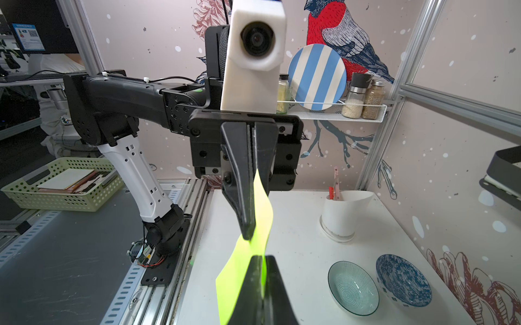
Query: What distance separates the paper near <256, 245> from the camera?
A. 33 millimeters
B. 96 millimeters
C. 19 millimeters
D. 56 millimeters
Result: B
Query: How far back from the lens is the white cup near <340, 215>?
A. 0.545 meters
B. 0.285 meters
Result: A
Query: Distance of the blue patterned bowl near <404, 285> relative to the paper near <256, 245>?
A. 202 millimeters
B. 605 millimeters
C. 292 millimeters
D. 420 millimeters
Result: B
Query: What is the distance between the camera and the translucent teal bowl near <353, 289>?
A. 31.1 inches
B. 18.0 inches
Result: B
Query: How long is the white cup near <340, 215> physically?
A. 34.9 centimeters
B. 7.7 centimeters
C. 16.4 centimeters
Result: C
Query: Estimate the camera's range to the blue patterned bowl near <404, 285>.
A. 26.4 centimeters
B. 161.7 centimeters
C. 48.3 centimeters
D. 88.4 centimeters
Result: C
